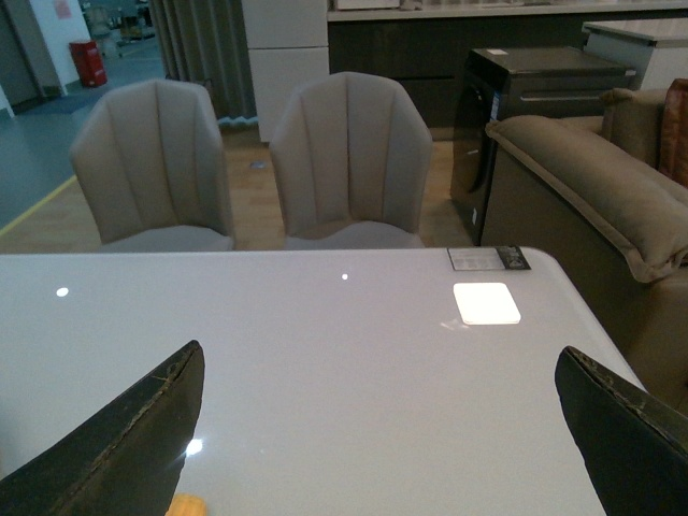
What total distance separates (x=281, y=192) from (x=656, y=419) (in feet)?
3.802

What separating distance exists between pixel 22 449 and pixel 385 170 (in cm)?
100.2

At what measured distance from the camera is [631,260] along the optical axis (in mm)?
968

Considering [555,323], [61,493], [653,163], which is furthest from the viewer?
[653,163]

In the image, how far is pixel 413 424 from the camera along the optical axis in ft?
1.661

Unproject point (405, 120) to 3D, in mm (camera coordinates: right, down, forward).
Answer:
(162, -374, 1123)

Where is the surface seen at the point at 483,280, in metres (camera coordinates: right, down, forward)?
(0.245, 0.030, 0.754)

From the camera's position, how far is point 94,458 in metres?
0.064

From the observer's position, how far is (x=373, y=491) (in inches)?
17.25

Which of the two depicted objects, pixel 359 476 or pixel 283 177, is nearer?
pixel 359 476

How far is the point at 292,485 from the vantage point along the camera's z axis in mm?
443

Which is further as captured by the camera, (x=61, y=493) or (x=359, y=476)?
(x=359, y=476)

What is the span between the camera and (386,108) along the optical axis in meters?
1.142

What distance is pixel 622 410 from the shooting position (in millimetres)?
78

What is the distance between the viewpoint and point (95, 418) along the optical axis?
7.3 cm

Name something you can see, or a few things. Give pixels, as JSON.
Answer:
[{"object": "corn", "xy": [185, 505]}, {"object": "sofa", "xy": [602, 204]}]

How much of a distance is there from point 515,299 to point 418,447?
33.4 centimetres

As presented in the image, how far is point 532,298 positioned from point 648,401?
2.225ft
